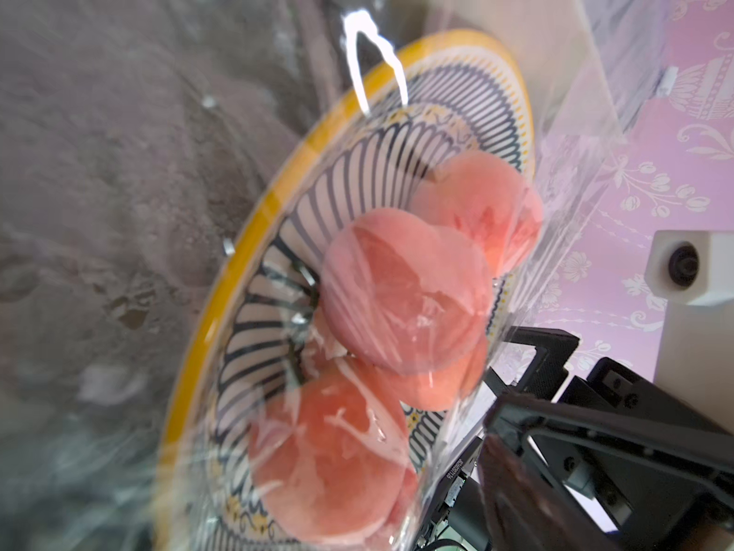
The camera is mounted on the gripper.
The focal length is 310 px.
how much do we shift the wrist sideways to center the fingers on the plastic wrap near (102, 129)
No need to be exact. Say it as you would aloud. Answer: Left by five centimetres
